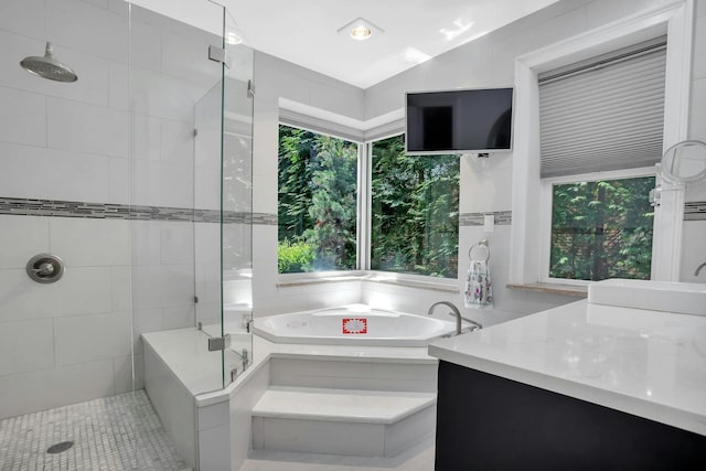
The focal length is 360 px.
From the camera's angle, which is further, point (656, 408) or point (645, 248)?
point (645, 248)

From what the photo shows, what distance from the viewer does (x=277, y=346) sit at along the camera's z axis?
7.52 feet

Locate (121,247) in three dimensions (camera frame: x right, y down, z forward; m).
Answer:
(-1.42, 0.07, 2.22)

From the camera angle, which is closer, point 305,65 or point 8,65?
point 8,65

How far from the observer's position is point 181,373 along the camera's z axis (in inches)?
68.6

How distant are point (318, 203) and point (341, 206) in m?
0.31

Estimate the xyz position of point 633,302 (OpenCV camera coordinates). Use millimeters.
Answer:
(971, 233, 1248)

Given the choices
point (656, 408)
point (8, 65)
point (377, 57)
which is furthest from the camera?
point (377, 57)

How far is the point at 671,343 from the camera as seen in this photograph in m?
0.83

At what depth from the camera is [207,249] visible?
1.89 meters

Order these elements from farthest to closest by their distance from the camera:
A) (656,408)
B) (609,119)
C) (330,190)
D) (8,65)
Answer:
(330,190), (609,119), (8,65), (656,408)

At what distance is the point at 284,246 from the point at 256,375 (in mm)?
1470

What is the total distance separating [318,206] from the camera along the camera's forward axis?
356cm

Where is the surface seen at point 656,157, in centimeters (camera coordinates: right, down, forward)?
(169, -44, 201)

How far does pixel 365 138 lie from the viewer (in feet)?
12.8

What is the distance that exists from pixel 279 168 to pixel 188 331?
5.59ft

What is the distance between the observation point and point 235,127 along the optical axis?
1.87 metres

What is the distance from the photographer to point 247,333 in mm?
2018

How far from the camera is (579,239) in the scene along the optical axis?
2379 mm

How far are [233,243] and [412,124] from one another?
164cm

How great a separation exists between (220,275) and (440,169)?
2218 mm

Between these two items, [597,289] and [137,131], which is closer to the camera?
[597,289]

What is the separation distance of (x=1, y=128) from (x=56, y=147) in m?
0.23
